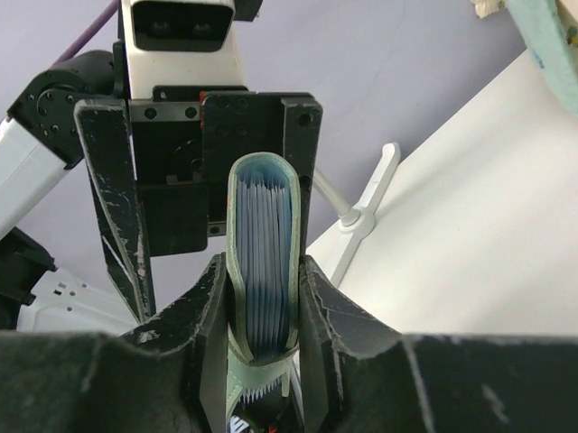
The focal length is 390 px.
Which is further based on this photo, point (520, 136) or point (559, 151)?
point (520, 136)

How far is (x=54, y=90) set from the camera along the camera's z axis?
0.247 m

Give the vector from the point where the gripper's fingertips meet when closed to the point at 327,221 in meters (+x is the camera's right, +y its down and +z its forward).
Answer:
(0.084, -0.007, 0.629)

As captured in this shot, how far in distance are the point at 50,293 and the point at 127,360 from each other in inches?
16.59

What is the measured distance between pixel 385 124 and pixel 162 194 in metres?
0.603

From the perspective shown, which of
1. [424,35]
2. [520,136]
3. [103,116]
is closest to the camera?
[103,116]

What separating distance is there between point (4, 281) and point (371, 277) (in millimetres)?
449

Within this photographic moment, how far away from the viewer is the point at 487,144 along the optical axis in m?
0.594

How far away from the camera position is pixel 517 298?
404 mm

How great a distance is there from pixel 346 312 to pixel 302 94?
148mm

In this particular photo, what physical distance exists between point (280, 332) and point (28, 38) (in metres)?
0.651

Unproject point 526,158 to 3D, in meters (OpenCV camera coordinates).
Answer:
(0.310, -0.076, 0.525)

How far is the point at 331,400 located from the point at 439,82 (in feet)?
2.523

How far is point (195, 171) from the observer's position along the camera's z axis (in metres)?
0.214

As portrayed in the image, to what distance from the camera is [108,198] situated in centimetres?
17.5

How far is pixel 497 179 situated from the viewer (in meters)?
0.533

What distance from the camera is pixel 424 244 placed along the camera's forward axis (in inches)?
21.38

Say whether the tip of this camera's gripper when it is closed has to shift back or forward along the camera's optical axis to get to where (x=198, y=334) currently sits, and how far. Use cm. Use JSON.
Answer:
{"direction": "back", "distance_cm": 7.4}

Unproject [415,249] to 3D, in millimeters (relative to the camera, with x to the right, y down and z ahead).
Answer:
(175, 46, 550)

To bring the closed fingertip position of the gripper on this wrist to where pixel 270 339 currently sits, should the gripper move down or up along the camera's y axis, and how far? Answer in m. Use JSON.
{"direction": "down", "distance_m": 0.024}

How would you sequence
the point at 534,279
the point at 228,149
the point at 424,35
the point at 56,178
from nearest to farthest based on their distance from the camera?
the point at 228,149 < the point at 56,178 < the point at 534,279 < the point at 424,35

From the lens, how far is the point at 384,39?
26.63 inches

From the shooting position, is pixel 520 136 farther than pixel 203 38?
Yes

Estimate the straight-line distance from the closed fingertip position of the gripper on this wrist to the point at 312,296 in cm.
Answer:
5.0

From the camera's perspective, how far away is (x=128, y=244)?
0.178m

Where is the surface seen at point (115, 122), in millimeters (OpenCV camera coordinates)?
(-77, -42, 169)

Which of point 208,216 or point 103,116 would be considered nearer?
point 103,116
